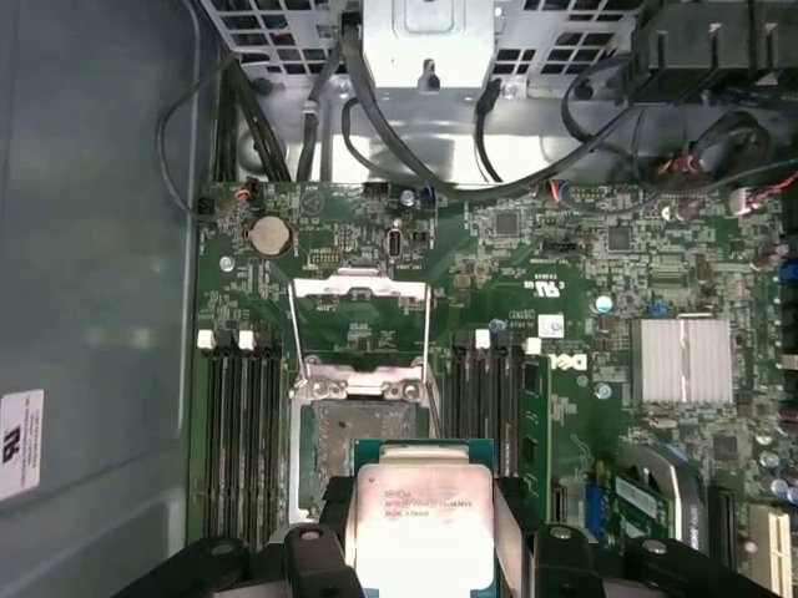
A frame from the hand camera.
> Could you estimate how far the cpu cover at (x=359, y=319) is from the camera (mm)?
That's 255 millimeters.
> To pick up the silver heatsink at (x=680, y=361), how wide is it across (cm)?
Something like 4.6 centimeters.
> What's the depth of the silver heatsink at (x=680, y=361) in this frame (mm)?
Roughly 237 millimeters from the viewpoint.
